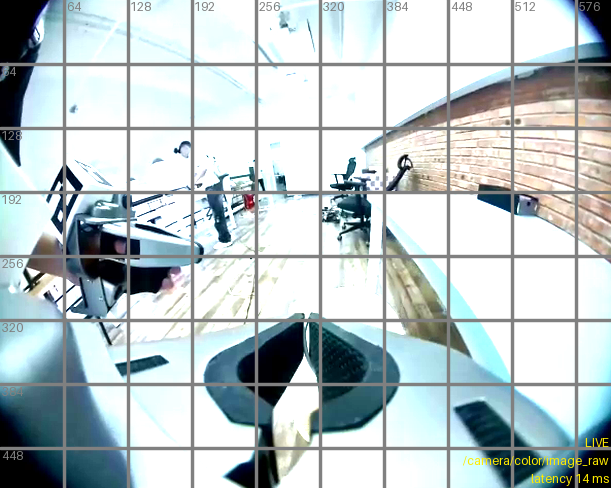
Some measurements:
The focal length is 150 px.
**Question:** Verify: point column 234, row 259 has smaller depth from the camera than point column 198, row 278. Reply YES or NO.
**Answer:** NO

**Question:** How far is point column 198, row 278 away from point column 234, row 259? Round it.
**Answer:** About 49cm

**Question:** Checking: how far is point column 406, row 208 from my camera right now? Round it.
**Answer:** About 49cm

